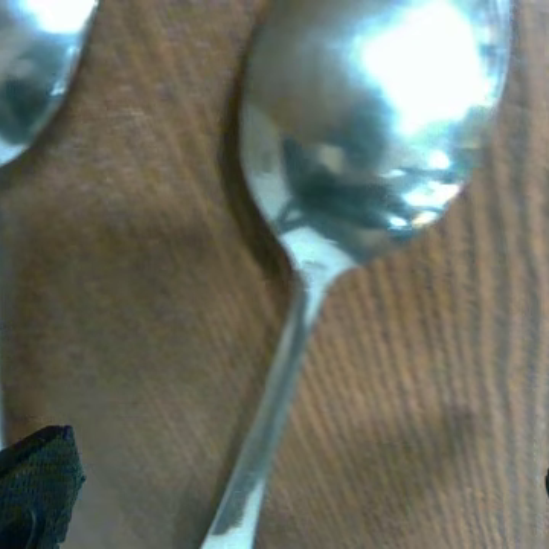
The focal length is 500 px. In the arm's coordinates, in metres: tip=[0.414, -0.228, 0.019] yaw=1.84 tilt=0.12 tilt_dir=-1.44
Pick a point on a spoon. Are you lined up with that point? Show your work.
Spoon: at (377, 105)
Spot straight below the gripper: (322, 375)
Error right in the picture ~ 0.010 m
Error up in the picture ~ 0.062 m
Picture right, in the arm's axes = (cos(yaw), sin(yaw)) = (cos(1.84), sin(1.84)) = (-0.266, 0.964)
Picture up, in the arm's axes = (-sin(yaw), cos(yaw)) = (-0.964, -0.266)
Move = error right * picture right + error up * picture up = 0.010 * (-0.266, 0.964) + 0.062 * (-0.964, -0.266) = (-0.062, -0.007) m
Goal = tip + move = (0.414, -0.228) + (-0.062, -0.007) = (0.352, -0.235) m
Length of the move = sqrt((-0.062)**2 + (-0.007)**2) = 0.062 m
Lined up (within 0.02 m)? 0.062 >= 0.02, so no
